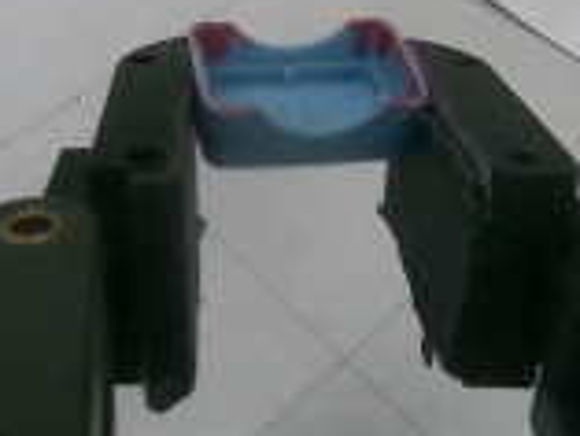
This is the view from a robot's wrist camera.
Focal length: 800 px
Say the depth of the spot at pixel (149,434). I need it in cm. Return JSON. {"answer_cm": 15.1}
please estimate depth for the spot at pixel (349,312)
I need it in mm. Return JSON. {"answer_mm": 166}
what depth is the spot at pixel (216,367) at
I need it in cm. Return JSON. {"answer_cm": 15.9}
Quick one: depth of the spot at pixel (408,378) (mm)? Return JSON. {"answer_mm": 159}
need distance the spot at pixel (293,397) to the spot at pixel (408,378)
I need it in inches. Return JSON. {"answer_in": 0.9}
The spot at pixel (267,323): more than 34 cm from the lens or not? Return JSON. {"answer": false}
